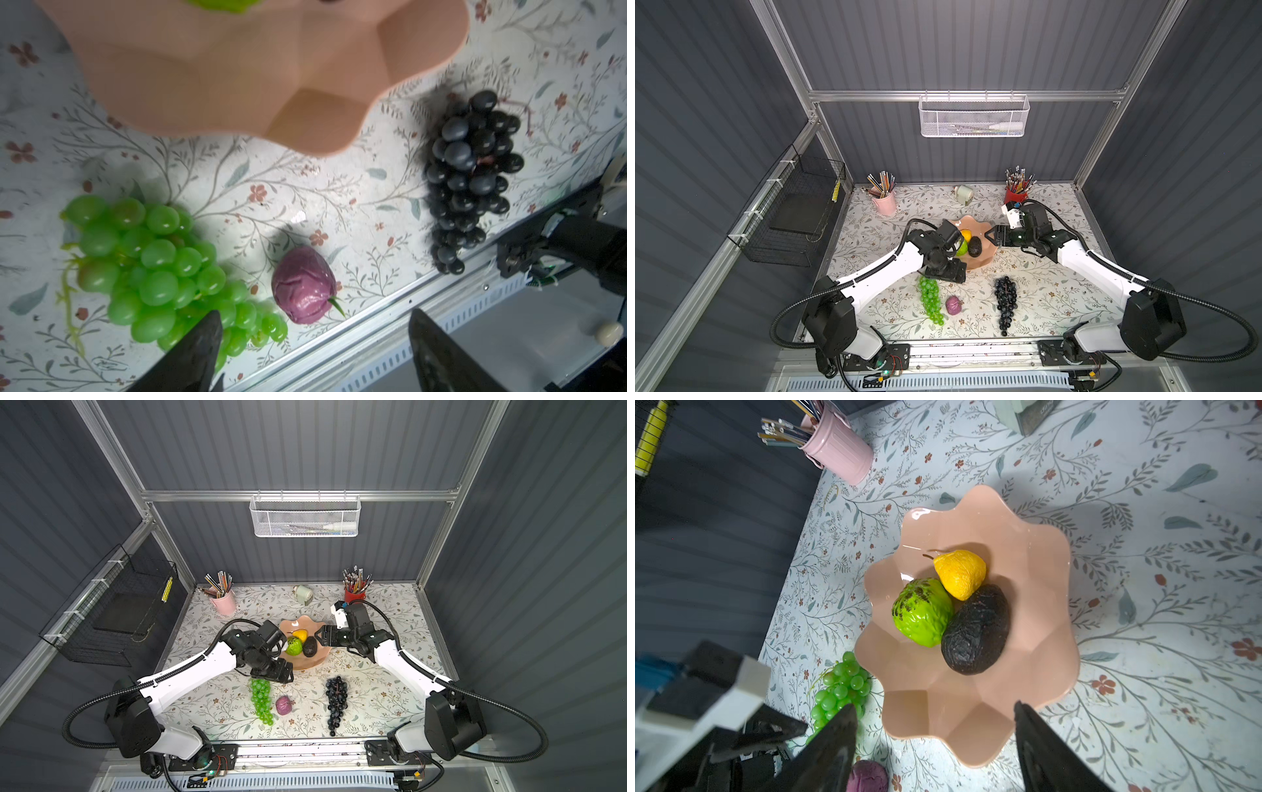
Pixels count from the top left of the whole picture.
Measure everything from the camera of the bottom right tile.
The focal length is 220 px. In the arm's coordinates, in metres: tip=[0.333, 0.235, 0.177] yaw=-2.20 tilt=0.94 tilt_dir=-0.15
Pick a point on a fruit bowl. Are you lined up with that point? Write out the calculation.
Fruit bowl: at (1042, 603)
Spot straight below the gripper: (1012, 693)
Error right in the image ≈ 0.036 m
Error up in the image ≈ 0.072 m
Image right, in the arm's axes = (cos(yaw), sin(yaw)) = (cos(-2.20), sin(-2.20)) = (-0.589, -0.808)
Image up, in the arm's axes = (-sin(yaw), cos(yaw)) = (0.808, -0.589)
Move = error right × image right + error up × image up = 0.036 × (-0.589, -0.808) + 0.072 × (0.808, -0.589) = (0.037, -0.071) m
Target = tip + move = (0.333, 0.235) + (0.037, -0.071) = (0.370, 0.164) m
Distance to move = √(0.037² + (-0.071)²) = 0.080 m
Lined up (within 0.02 m)? 0.080 ≥ 0.02, so no
